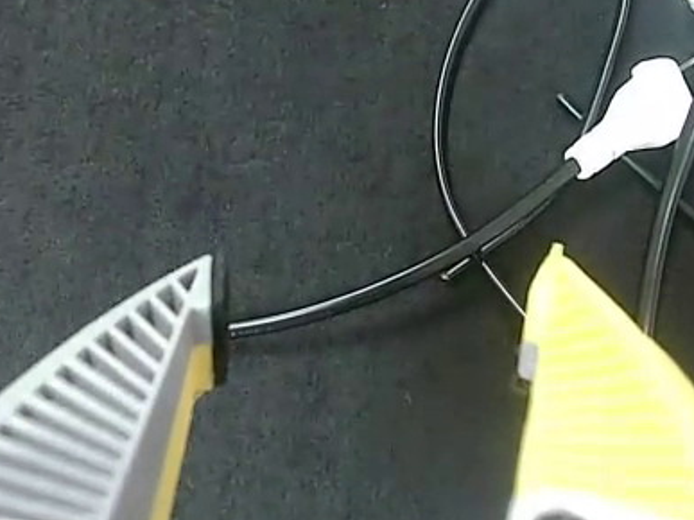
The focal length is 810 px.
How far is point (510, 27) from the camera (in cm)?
23.6
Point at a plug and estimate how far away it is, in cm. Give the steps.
Position in the image: (641, 104)
Edge pixels: (601, 171), (680, 71)
Size in the image = sqrt((680 - 601)^2 + (171 - 71)^2) = 127 px
True size: about 3.4 cm
Depth = focal length * true size / size in the image = 810 * 3.4 / 127 = 21.7 cm
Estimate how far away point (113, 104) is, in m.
0.23
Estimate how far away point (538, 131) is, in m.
0.23
